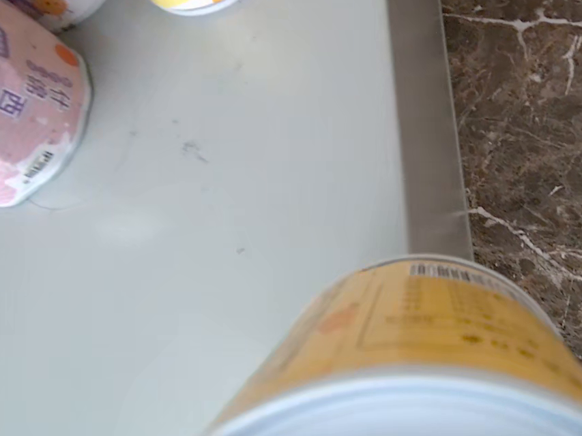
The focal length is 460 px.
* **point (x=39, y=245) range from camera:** 215 millimetres
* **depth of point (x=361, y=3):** 175 millimetres
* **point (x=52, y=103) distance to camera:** 208 millimetres
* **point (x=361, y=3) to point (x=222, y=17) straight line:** 60 millimetres
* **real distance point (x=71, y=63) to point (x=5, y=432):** 135 millimetres
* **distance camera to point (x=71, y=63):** 221 millimetres
